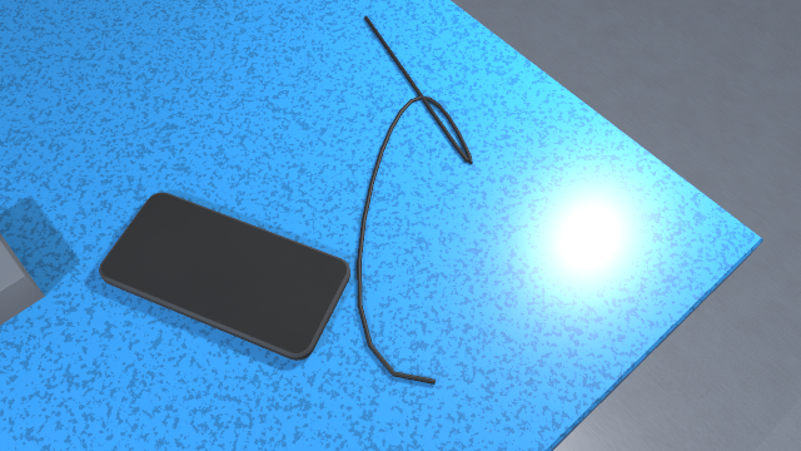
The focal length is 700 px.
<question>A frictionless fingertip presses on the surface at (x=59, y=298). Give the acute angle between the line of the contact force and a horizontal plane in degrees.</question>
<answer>90</answer>
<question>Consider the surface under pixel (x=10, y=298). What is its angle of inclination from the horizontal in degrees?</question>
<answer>90</answer>
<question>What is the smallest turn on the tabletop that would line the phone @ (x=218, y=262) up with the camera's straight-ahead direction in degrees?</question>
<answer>69</answer>
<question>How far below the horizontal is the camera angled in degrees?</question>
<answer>58</answer>
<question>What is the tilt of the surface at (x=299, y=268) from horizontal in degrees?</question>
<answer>0</answer>
